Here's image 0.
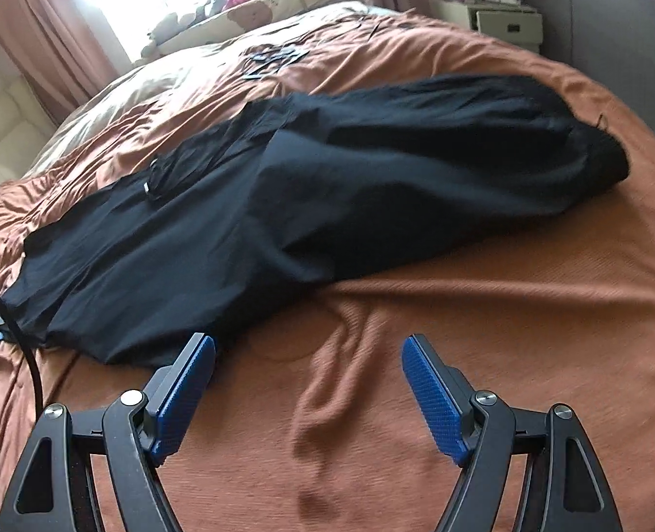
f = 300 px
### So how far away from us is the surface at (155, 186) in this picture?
~29.5 centimetres

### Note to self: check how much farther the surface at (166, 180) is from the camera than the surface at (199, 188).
~4.1 centimetres

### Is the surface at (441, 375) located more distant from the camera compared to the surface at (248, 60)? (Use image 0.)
no

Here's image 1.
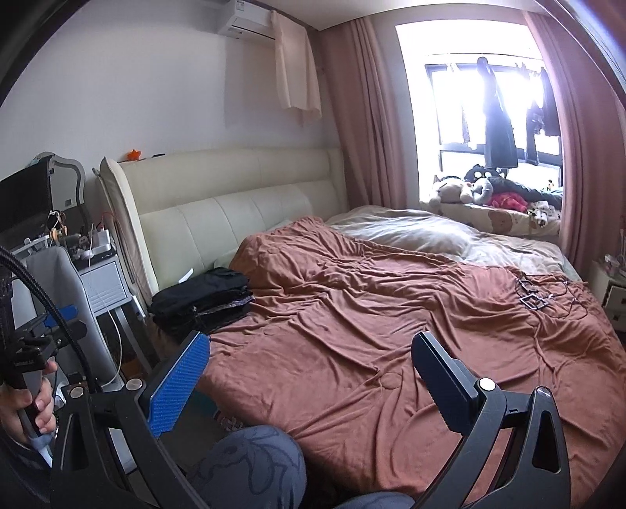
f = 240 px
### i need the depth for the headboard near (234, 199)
~122.5 centimetres

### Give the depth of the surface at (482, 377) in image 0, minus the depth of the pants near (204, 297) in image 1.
-46.5 centimetres

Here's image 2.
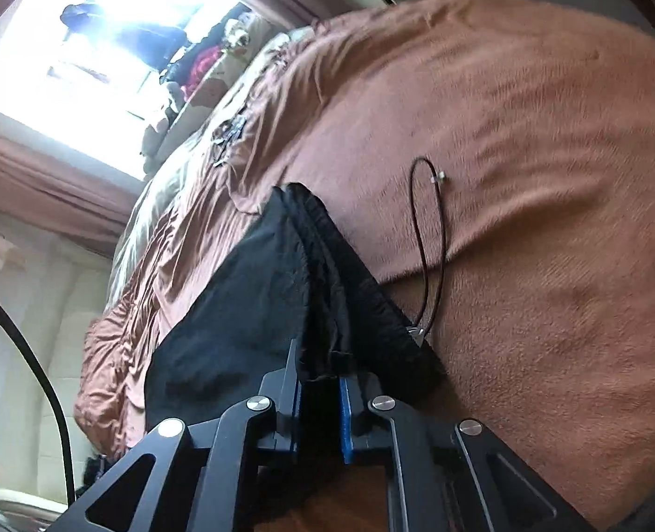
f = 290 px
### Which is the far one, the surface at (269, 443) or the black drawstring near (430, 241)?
the black drawstring near (430, 241)

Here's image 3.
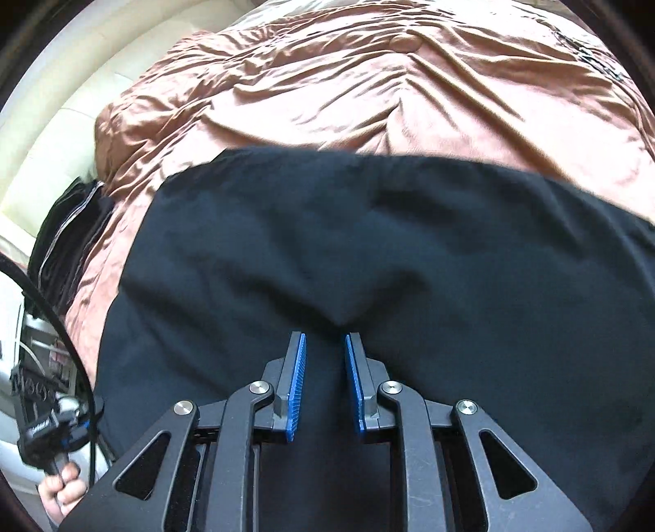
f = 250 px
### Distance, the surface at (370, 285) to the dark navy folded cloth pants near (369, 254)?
~2.0 centimetres

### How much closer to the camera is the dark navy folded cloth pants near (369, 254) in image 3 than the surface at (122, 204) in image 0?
15.6 centimetres

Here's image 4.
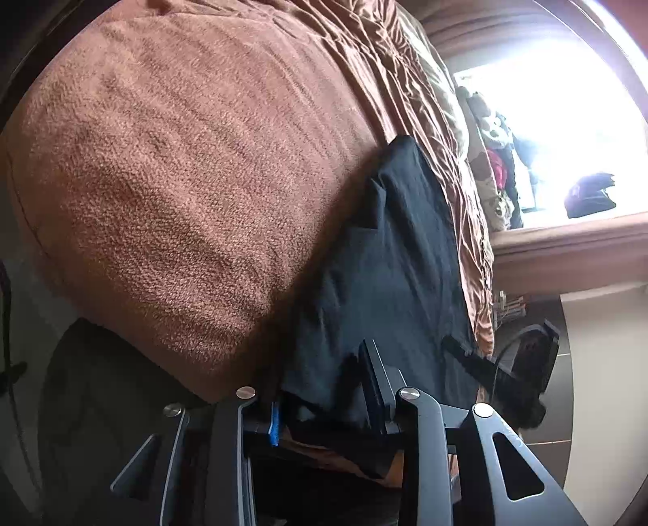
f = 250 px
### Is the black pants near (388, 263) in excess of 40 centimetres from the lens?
no

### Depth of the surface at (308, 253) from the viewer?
~13.8 centimetres

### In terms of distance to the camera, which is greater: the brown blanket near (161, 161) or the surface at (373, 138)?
the surface at (373, 138)

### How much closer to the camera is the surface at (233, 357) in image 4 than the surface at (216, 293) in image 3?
6.8 centimetres

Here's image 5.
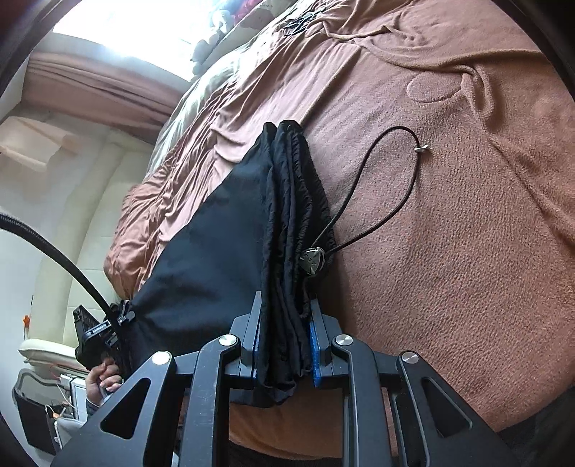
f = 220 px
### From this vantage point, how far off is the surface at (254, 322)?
~8.6 centimetres

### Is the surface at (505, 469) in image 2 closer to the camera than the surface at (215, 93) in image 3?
yes

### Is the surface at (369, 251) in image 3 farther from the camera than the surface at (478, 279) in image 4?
no

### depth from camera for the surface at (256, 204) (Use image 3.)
~18.8 centimetres

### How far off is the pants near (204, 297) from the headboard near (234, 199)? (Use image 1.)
~75.4 centimetres

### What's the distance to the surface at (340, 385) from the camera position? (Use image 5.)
~6.3 centimetres

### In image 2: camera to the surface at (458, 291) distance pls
~12.7 centimetres

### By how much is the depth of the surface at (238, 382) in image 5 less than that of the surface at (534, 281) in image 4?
140.2 centimetres

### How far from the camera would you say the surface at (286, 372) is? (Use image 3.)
~9.1 centimetres

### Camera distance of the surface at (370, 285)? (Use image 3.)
~14.0 centimetres

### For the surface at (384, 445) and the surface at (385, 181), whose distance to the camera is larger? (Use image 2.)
the surface at (385, 181)

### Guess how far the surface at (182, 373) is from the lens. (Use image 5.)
~5.8 centimetres

